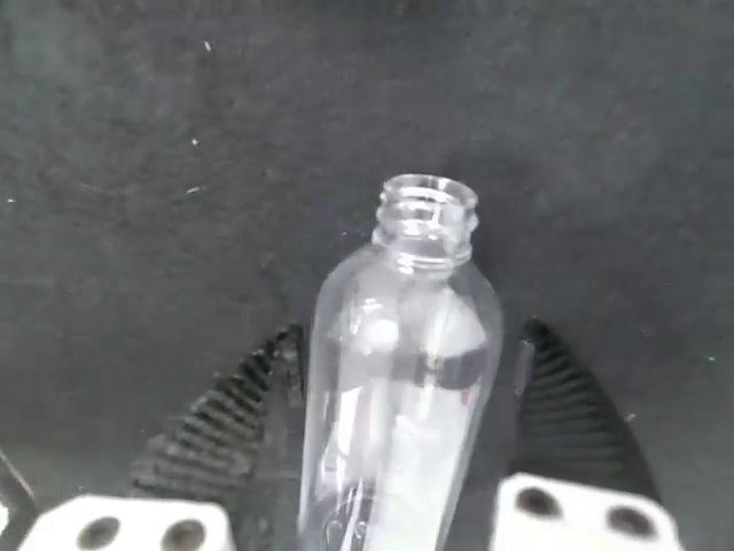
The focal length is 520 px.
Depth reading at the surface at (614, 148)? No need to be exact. 0.11 m
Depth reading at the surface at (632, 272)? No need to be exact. 0.13 m
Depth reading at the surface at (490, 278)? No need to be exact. 0.13 m
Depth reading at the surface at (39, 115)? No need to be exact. 0.12 m
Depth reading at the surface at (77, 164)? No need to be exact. 0.12 m
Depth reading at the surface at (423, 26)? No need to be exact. 0.11 m
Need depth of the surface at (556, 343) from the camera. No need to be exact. 0.12 m
